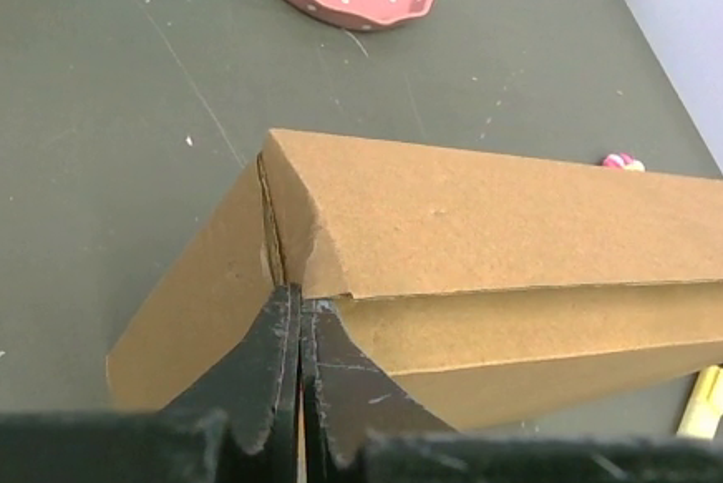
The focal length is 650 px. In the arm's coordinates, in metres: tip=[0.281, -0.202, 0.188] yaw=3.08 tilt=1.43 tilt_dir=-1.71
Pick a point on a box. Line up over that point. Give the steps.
Box: at (514, 286)
Spot straight below the gripper: (300, 304)
Offset right in the picture: about 0.048 m
Offset up in the picture: about 0.006 m
Picture right, in the arm's axes = (cos(yaw), sin(yaw)) = (cos(3.08), sin(3.08)) = (-0.998, 0.062)
Picture up, in the arm's axes = (-sin(yaw), cos(yaw)) = (-0.062, -0.998)
Move = offset right * picture right + offset up * picture up = 0.048 * (-0.998, 0.062) + 0.006 * (-0.062, -0.998) = (-0.048, -0.003) m
Goal = tip + move = (0.281, -0.202) + (-0.048, -0.003) = (0.233, -0.205) m
Length of the move = sqrt((-0.048)^2 + (-0.003)^2) = 0.048 m
Lined up before the move (within 0.02 m)? 0.048 >= 0.02, so no
